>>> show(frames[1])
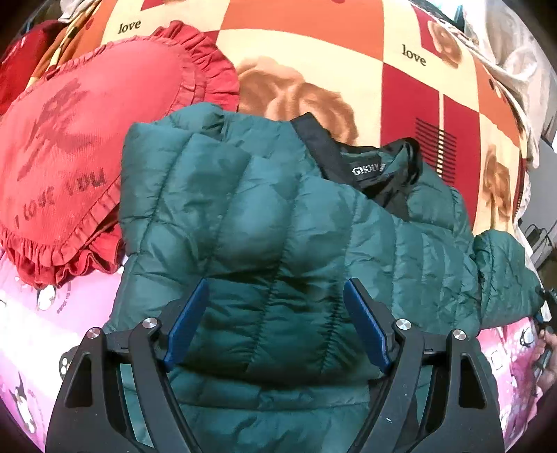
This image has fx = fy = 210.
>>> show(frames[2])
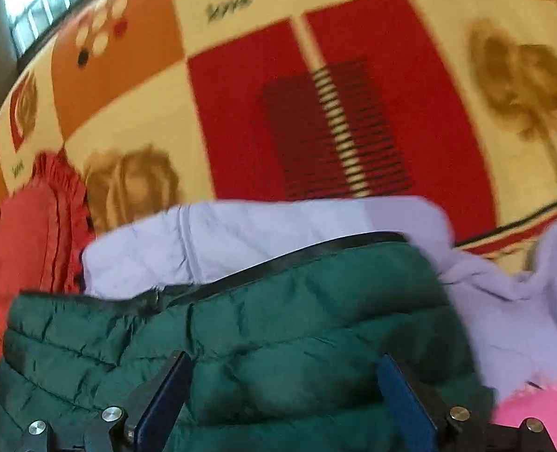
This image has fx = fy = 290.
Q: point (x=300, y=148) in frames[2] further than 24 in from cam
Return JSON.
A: {"estimate": false}
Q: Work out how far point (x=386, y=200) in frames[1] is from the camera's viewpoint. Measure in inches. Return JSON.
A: {"estimate_in": 8}
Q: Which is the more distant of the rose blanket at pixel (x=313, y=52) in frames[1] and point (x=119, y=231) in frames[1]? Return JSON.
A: {"estimate": "rose blanket at pixel (x=313, y=52) in frames[1]"}
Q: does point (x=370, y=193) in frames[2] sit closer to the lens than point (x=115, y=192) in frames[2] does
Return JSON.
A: {"estimate": true}
